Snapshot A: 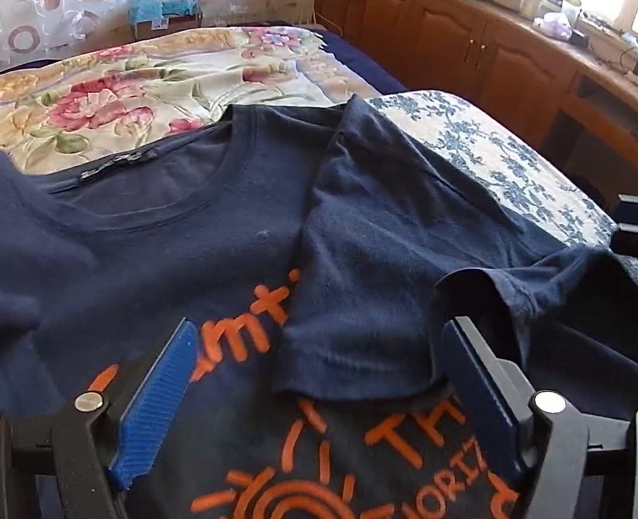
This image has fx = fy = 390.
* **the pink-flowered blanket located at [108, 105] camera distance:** 789 millimetres
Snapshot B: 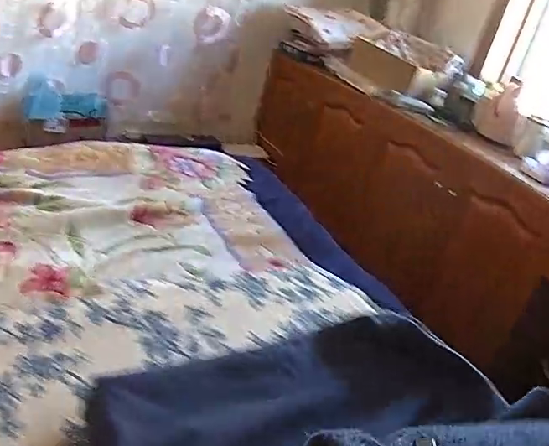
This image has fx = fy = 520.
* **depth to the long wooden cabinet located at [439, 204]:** 1486 millimetres
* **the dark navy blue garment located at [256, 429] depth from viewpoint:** 270 millimetres
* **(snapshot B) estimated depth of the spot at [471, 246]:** 1388 millimetres
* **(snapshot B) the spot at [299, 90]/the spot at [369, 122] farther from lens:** the spot at [299, 90]
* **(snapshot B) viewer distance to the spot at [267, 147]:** 2240 millimetres
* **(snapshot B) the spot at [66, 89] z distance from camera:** 1832 millimetres
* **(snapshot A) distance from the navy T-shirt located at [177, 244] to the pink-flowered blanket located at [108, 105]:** 812 millimetres
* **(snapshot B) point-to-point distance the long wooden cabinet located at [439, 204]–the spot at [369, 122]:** 410 millimetres
